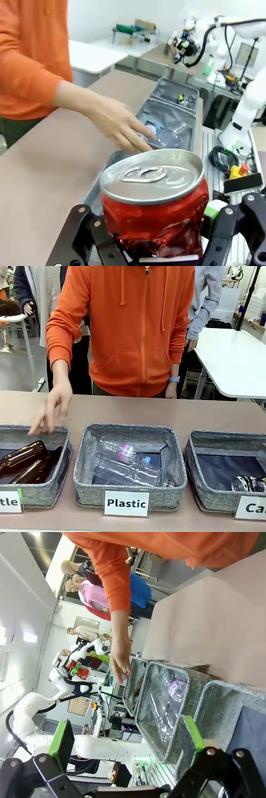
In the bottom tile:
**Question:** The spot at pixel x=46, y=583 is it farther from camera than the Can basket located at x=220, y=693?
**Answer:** Yes

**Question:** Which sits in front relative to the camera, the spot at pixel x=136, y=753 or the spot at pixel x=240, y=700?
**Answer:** The spot at pixel x=240, y=700

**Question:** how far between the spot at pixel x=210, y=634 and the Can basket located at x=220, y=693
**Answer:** 0.224 m

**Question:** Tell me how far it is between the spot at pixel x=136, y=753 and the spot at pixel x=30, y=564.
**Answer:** 3.561 m

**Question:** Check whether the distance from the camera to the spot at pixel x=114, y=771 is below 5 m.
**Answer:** Yes

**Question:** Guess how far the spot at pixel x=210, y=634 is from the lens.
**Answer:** 0.530 m

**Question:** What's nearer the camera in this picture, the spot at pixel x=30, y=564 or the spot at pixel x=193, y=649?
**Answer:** The spot at pixel x=193, y=649

